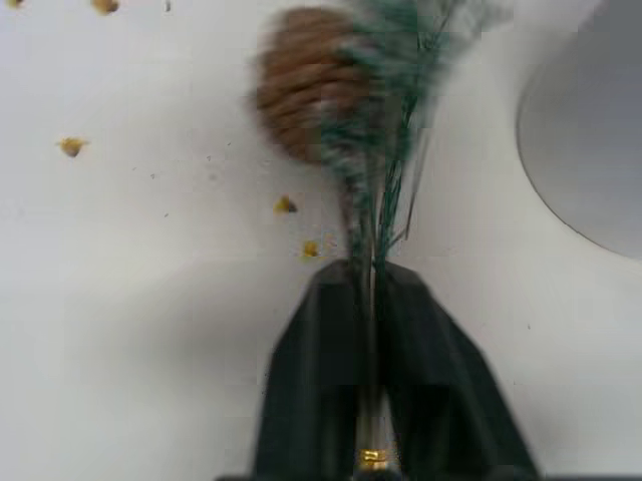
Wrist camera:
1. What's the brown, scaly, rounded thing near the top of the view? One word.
Pinecone
2. Which one's nearer, point (x=536, y=225) or point (x=369, y=140)?
point (x=369, y=140)
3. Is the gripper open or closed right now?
It's closed, with the jaws pinched around some thin stems.
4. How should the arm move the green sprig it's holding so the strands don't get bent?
Slowly, keeping strands clear of obstacles
5. Depth reading at the pinecone at (x=307, y=94), in cm? Just the number.
9.7
